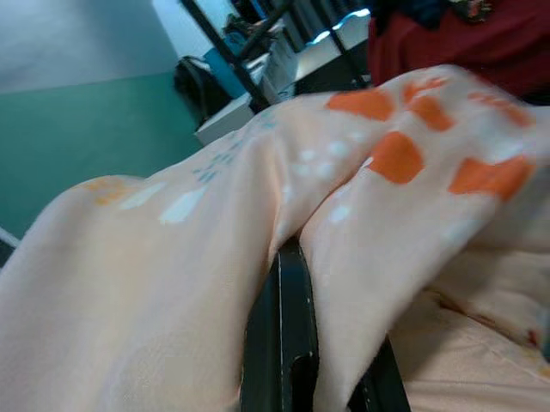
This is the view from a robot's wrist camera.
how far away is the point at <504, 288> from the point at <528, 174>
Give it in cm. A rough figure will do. 4 centimeters.
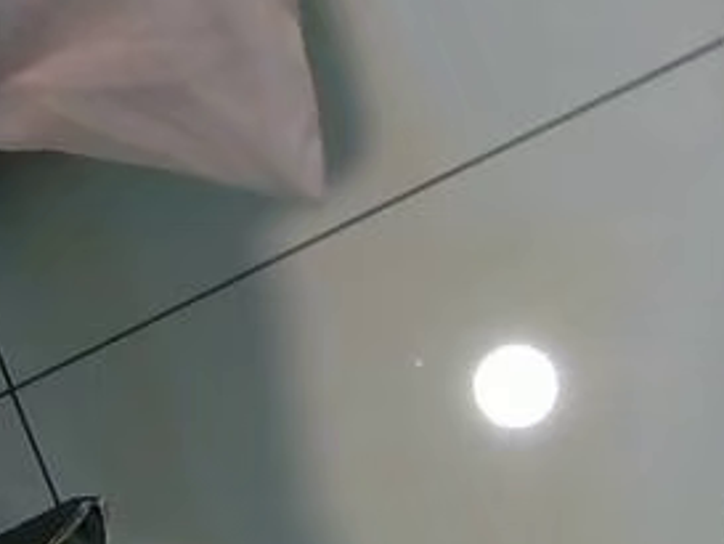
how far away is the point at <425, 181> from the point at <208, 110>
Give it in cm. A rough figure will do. 43 centimeters.
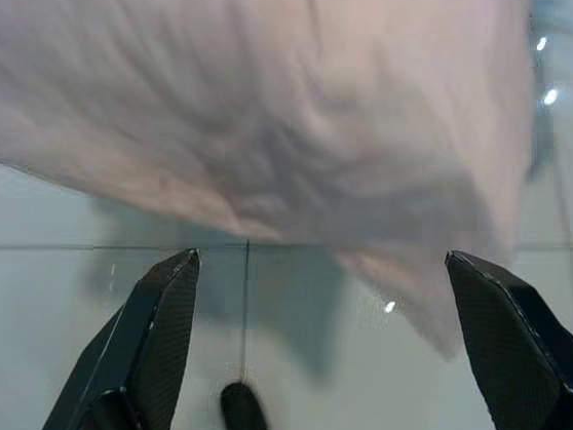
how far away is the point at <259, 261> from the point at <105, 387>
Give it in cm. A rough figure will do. 73 centimeters.
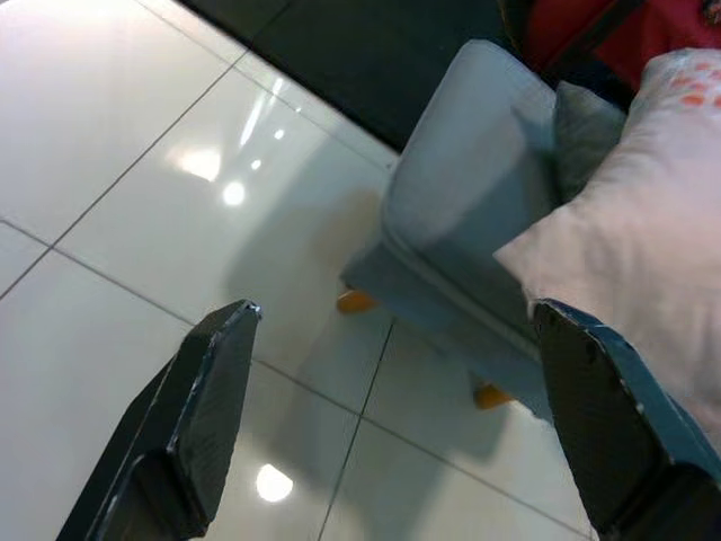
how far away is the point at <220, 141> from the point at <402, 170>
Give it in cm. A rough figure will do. 49 centimeters.
